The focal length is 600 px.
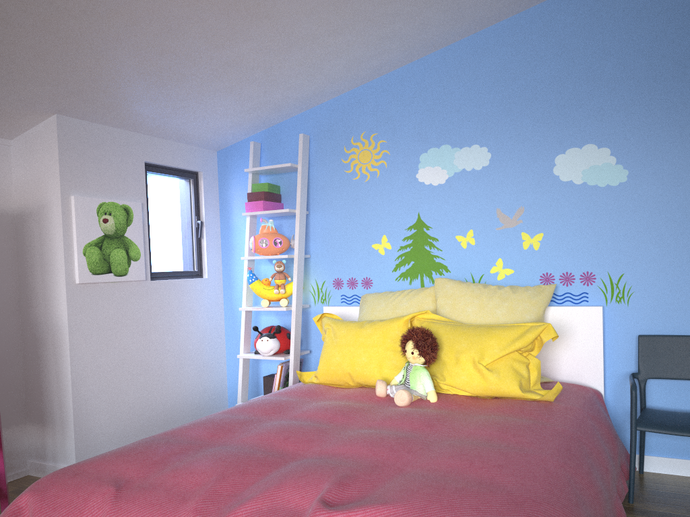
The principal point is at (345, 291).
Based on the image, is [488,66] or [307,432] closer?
[307,432]

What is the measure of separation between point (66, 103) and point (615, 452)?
9.60 ft

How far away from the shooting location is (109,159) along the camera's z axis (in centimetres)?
321

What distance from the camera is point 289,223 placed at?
3.76 m

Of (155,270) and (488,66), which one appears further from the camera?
(155,270)

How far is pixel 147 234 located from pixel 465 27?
2072mm

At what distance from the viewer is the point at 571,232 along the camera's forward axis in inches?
118

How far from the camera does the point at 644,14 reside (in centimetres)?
279

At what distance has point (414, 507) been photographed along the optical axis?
1434 millimetres

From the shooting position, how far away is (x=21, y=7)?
2.09 meters

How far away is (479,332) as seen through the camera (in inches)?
102

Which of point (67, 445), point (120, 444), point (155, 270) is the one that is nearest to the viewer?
point (67, 445)

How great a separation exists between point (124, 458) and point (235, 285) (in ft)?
7.07

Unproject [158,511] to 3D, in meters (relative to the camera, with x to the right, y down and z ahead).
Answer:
(-0.49, 0.58, 1.58)

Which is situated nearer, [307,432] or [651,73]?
[307,432]

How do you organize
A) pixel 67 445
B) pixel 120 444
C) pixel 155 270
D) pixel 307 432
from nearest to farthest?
pixel 307 432, pixel 67 445, pixel 120 444, pixel 155 270

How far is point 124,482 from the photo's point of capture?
5.73ft

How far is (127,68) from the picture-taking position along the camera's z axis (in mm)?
2665

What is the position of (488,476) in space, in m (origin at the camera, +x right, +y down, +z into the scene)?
(0.39, 0.51, 1.64)

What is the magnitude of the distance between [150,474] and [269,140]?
8.25 ft

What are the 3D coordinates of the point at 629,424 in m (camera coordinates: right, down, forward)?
(1.39, 0.65, 2.92)

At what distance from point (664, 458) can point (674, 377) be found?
415 mm

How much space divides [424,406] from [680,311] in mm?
1352
